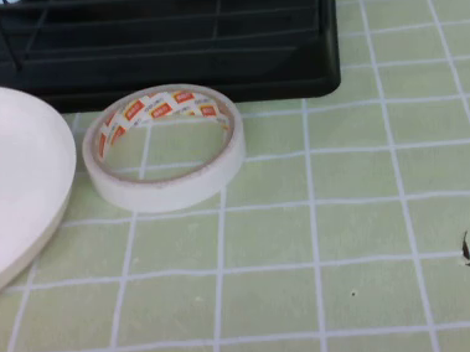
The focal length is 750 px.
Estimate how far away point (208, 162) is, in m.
0.404
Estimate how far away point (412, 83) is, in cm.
46.9
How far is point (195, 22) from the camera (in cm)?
49.7
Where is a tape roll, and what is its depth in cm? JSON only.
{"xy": [150, 104], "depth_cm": 45.5}
